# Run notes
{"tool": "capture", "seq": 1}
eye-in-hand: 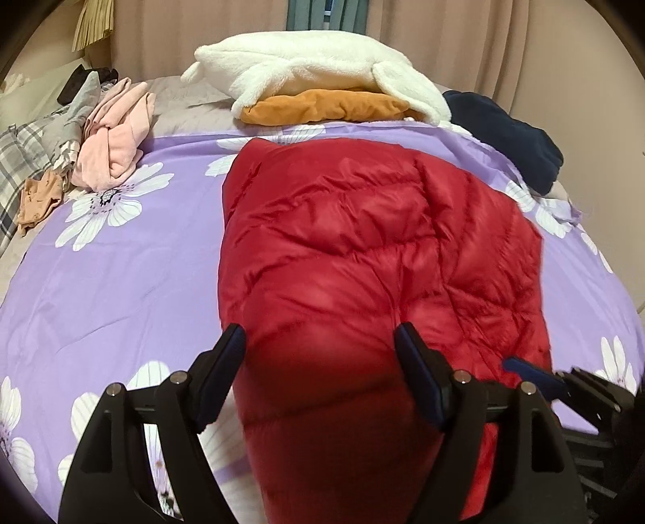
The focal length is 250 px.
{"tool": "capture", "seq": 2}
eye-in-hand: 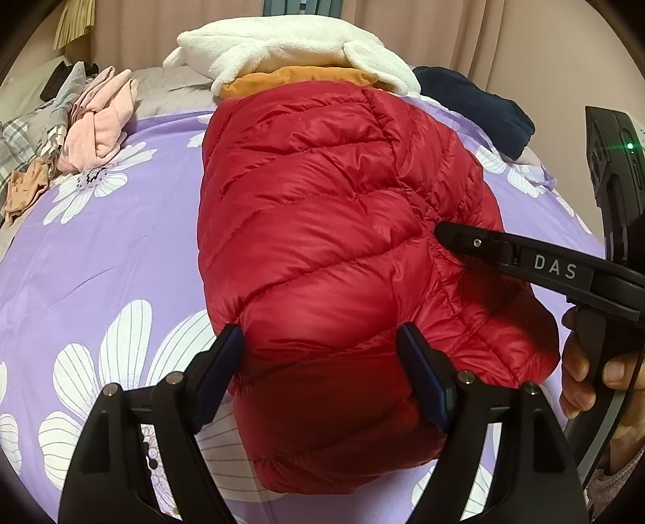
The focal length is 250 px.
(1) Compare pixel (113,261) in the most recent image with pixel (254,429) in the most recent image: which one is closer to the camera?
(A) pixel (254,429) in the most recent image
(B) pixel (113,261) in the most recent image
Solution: A
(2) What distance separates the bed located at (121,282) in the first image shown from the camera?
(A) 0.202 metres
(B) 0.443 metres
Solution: A
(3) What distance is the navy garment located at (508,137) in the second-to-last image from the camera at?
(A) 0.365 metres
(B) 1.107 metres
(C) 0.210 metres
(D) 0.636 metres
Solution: A
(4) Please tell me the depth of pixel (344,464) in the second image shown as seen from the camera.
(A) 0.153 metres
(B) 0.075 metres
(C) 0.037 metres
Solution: B
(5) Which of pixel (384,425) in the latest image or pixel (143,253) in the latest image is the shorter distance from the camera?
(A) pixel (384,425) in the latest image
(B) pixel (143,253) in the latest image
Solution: A
